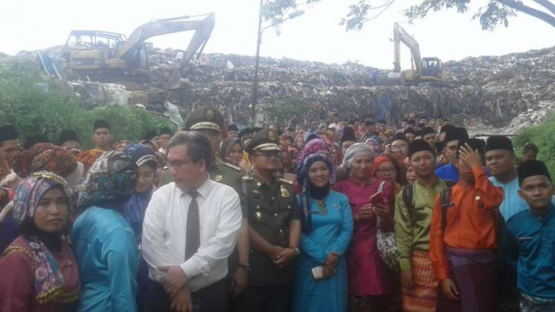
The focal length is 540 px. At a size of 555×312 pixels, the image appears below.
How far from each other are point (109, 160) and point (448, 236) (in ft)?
7.05

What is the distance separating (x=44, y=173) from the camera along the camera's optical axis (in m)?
2.67

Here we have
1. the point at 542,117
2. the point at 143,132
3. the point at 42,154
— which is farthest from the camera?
the point at 542,117

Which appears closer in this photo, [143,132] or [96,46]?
[143,132]

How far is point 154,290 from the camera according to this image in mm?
2980

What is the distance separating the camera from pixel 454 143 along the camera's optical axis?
4.71m

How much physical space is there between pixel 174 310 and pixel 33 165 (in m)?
1.33

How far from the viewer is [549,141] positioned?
9.71 metres

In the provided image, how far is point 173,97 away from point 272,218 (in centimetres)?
1793

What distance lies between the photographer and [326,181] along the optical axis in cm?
390

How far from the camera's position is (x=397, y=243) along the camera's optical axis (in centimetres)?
373

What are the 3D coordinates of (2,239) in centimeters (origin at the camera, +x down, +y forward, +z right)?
(45, 290, -148)

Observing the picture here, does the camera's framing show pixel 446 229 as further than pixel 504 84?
No

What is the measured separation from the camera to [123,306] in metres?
2.56

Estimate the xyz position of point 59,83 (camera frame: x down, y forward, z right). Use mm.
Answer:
(-1684, 12461, -5023)

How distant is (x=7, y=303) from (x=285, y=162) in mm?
3811

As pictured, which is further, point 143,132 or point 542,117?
point 542,117

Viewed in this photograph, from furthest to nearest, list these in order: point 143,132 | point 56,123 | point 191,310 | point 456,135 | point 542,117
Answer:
point 542,117 → point 143,132 → point 56,123 → point 456,135 → point 191,310

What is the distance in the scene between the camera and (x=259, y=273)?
11.7 feet

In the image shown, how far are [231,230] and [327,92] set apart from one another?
2025cm

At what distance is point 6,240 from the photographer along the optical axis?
291 cm

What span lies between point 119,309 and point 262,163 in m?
1.56

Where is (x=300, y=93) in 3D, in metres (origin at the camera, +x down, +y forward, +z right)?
(-2.53, 21.95, 0.92)
